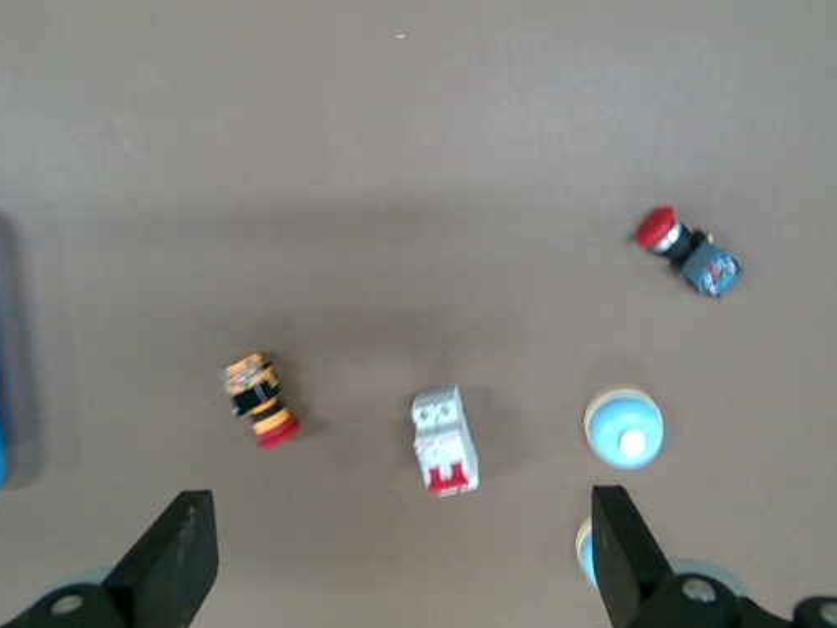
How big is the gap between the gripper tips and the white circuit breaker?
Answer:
approximately 0.335 meters
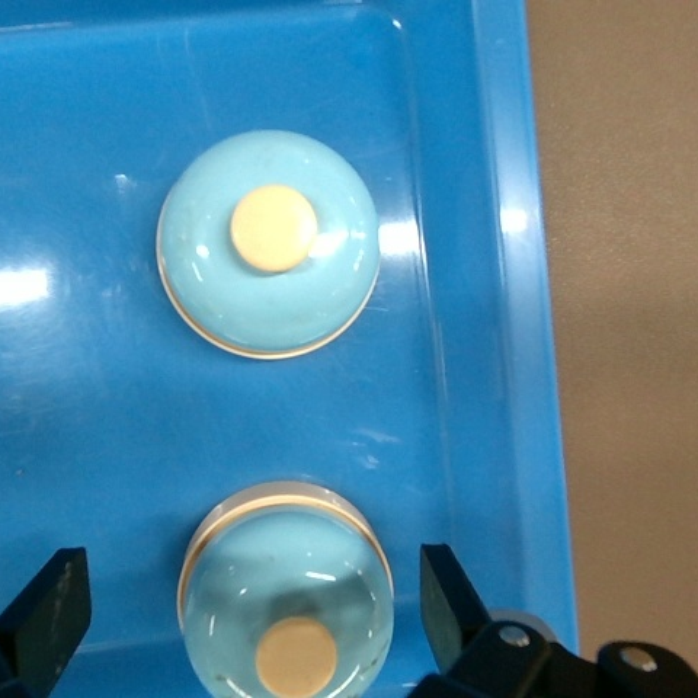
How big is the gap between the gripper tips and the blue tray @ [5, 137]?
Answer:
approximately 0.145 meters
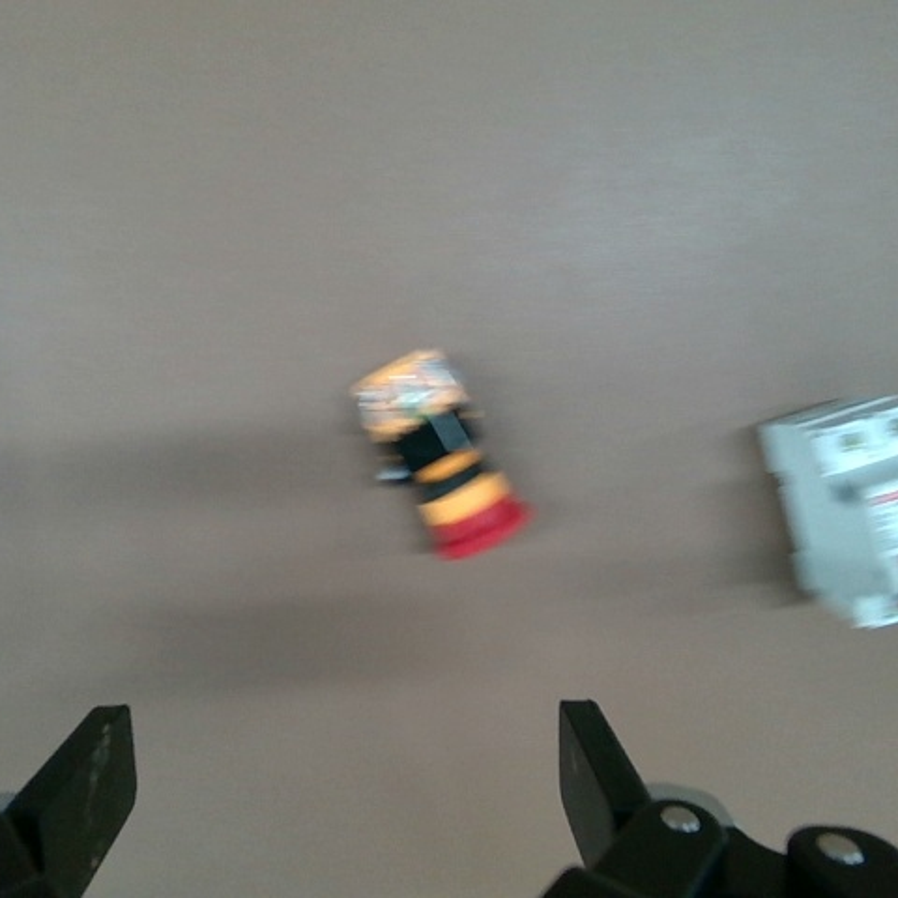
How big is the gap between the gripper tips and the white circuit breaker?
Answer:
approximately 0.186 meters
